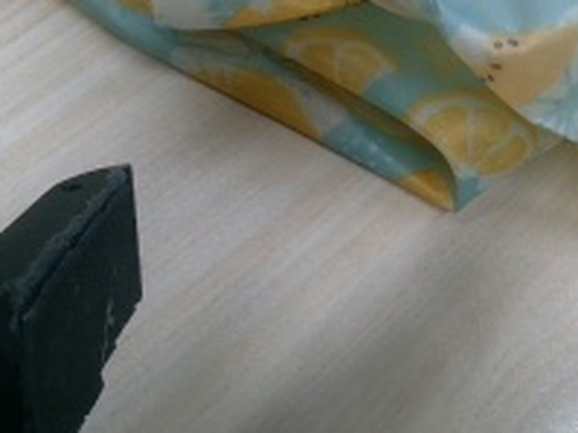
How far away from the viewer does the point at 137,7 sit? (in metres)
about 0.141 m

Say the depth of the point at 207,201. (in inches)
about 5.5 in

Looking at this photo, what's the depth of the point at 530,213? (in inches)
about 5.6 in

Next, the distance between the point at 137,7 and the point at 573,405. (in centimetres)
about 12.7 cm

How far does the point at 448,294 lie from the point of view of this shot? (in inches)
about 5.3 in

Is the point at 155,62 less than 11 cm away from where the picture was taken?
no

